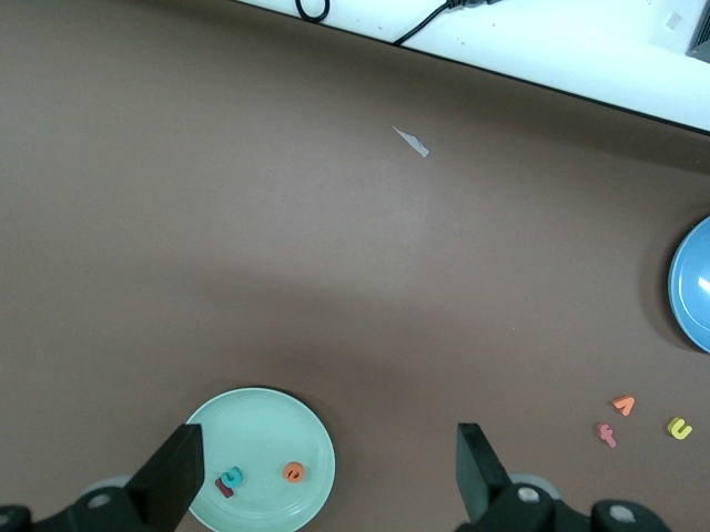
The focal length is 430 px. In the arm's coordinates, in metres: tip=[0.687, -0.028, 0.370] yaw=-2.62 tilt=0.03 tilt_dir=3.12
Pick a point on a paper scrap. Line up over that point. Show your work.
Paper scrap: pixel (407, 137)
Going straight down, the gripper lands at: (344, 290)
Error right in the picture ~ 0.082 m
Error up in the picture ~ 0.187 m
Picture right, in the arm's axes = (cos(yaw), sin(yaw)) = (cos(-2.62), sin(-2.62)) = (-0.867, -0.498)
Picture up, in the arm's axes = (-sin(yaw), cos(yaw)) = (0.498, -0.867)
Move = error right * picture right + error up * picture up = 0.082 * (-0.867, -0.498) + 0.187 * (0.498, -0.867) = (0.022, -0.203) m
New position = tip + move = (0.687, -0.028) + (0.022, -0.203) = (0.709, -0.231) m
Distance to move = sqrt(0.022**2 + (-0.203)**2) = 0.204 m
Lined up to begin with (within 0.02 m)? 0.204 >= 0.02, so no
